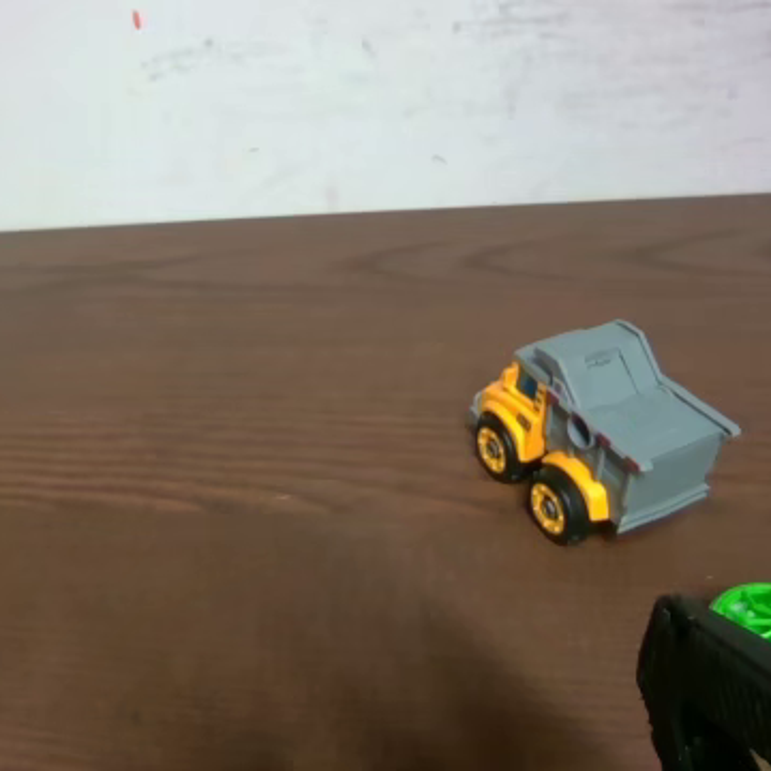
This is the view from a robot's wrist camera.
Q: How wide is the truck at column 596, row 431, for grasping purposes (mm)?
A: 89 mm
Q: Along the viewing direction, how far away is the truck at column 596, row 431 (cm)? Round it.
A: 27 cm
